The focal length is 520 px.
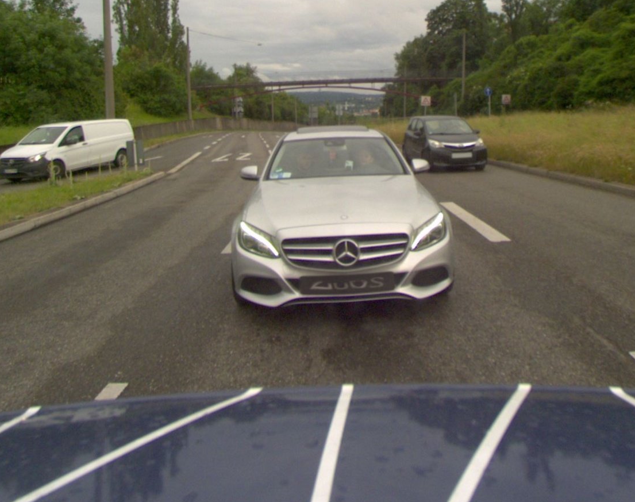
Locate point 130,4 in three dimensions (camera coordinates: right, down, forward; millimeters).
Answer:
(-24584, -31848, 64536)

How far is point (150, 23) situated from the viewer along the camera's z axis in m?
68.4

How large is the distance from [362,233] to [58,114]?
103ft

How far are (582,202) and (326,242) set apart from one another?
23.5ft

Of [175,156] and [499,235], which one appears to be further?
[175,156]

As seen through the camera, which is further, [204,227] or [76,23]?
[76,23]

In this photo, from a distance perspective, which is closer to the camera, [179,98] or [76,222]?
[76,222]

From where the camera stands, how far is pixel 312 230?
400cm

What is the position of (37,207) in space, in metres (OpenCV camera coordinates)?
(-5.43, -0.93, 10.65)

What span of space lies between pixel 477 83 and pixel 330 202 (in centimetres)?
6348

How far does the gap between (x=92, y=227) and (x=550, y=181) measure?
9634mm

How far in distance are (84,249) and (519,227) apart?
606 cm

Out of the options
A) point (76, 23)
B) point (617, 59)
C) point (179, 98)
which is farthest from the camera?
point (179, 98)

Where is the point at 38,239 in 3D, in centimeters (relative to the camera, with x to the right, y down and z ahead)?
(-421, -24, 842)

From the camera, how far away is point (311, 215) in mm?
4339

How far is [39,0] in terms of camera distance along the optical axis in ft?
102

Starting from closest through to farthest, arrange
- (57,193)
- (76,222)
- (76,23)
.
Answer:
(76,222), (57,193), (76,23)

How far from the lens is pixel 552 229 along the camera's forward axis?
7.34 meters

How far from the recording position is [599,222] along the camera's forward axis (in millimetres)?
7600

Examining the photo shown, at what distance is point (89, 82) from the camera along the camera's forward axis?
3160 cm

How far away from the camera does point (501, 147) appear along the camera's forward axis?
15226mm

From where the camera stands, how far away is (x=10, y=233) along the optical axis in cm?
823

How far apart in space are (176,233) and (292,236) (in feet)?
15.1
